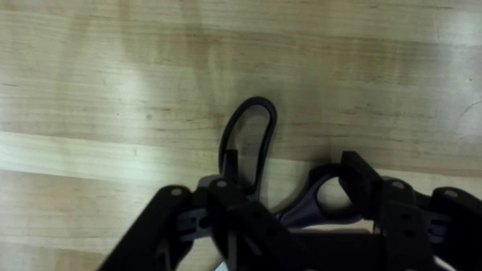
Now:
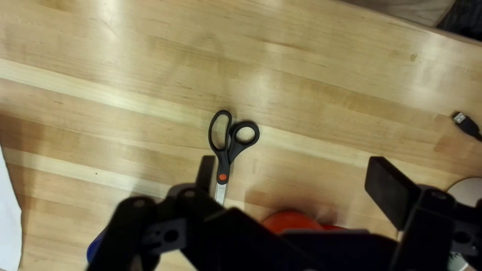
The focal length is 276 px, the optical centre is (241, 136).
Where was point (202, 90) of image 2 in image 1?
[188, 106]
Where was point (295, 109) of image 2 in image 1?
[396, 111]
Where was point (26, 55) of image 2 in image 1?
out of view
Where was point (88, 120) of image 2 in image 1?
out of view
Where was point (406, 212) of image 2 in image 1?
on the gripper
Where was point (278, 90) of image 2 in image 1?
[350, 74]
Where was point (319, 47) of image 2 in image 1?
out of view
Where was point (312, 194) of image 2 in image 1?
out of view
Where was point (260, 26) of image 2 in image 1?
out of view
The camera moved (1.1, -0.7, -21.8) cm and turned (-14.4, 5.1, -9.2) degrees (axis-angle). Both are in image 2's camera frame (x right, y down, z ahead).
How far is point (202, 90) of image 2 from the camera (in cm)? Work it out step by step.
In image 1: (188, 106)
Lens distortion: small
Without the rotation = (188, 106) rotated by (14.4, -5.1, 9.2) degrees = (169, 20)
Shift in y = 20 - 90 = -70 px
Pixels from centre = 20 - 136 = -116 px
Depth = (focal length * move down - pixels from centre * move ahead) / shift = (276 * (-0.7) - (-116) * (-21.8)) / (-70) = (-193.2 - 2528.8) / (-70) = -2722 / (-70) = 38.9 cm
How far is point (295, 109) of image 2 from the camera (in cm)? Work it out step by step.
In image 1: (396, 111)
Lens distortion: small
Without the rotation = (396, 111) rotated by (14.4, -5.1, 9.2) degrees = (379, 65)
Shift in x = 379 - 295 = 84 px
Pixels from centre = 379 - 241 = 138 px
Depth = (focal length * move right - pixels from centre * move ahead) / shift = (276 * 1.1 - 138 * (-21.8)) / 84 = (303.6 - (-3008.4)) / 84 = 3312 / 84 = 39.4 cm
